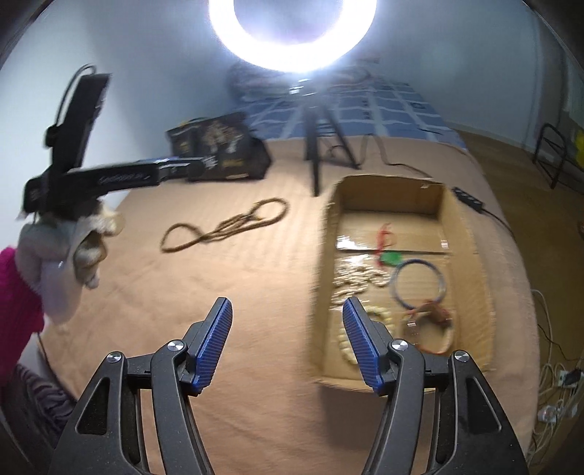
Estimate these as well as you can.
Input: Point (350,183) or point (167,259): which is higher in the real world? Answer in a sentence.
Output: Point (350,183) is higher.
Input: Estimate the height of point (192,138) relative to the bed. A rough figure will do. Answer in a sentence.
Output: Its height is 11 cm.
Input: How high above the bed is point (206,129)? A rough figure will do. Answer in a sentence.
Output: It's 12 cm up.
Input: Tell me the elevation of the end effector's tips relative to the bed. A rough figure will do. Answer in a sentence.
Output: The tips are 12 cm up.
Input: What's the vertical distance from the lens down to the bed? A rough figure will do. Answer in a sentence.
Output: The camera is at 24 cm.
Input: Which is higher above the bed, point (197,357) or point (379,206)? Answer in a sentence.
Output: Point (197,357) is higher.
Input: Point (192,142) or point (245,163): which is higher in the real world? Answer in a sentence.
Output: Point (192,142) is higher.
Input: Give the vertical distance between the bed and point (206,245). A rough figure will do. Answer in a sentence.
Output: Its height is 0 cm.
